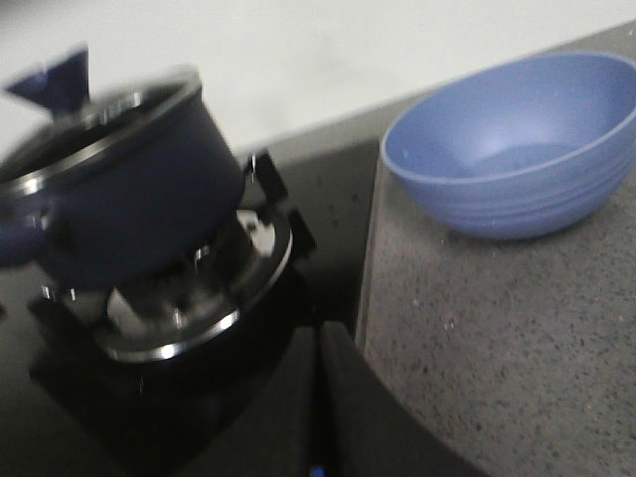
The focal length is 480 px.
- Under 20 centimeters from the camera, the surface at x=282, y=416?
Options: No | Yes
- Yes
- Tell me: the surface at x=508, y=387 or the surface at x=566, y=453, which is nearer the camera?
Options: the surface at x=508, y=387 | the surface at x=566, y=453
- the surface at x=566, y=453
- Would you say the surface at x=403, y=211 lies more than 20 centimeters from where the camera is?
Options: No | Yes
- Yes
